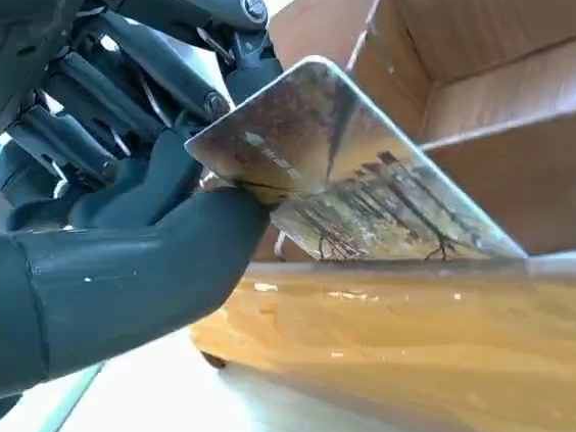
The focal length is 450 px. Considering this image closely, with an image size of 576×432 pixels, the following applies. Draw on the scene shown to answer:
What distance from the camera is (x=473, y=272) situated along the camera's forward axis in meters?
0.086

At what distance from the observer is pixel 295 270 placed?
0.124 m

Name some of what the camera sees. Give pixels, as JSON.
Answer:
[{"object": "wooden organizer box", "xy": [519, 113]}]

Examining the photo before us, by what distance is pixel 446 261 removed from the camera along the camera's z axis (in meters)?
0.093

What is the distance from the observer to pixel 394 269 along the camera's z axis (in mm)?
100

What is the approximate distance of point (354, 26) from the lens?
23.3cm
